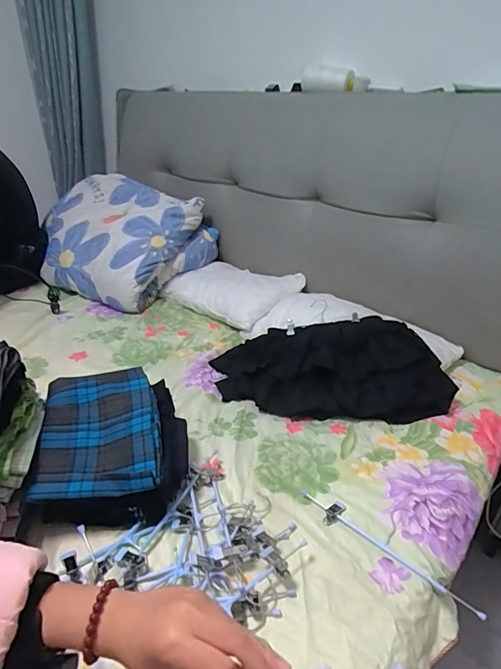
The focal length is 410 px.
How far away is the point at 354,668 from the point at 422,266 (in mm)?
906

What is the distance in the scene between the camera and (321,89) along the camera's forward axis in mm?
1245

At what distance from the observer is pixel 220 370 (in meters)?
1.06

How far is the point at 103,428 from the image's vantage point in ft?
2.30

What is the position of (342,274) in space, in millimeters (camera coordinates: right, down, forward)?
(279, -180, 1237)

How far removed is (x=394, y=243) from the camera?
44.51 inches

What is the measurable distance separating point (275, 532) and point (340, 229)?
0.88 metres

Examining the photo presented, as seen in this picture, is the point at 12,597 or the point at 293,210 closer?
the point at 12,597

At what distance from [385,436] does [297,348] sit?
29.8 cm

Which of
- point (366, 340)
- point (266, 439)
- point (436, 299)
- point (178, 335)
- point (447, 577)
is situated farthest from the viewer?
point (178, 335)

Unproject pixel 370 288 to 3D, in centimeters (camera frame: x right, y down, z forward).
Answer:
(35.1, -13.5, 119.0)

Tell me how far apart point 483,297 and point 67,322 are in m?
1.19

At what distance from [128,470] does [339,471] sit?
1.297ft

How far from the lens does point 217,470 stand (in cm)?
76.2

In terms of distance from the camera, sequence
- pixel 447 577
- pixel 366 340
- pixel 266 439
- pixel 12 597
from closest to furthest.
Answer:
pixel 12 597
pixel 447 577
pixel 266 439
pixel 366 340

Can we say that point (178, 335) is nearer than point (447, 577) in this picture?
No

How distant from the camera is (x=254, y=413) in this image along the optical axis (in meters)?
0.93

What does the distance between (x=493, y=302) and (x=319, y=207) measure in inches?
21.63

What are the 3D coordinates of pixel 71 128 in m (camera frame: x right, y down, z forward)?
(-0.837, -0.961, 1.910)

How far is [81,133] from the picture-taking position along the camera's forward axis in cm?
192.0

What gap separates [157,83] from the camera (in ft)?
5.13

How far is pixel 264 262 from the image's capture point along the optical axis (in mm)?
1401
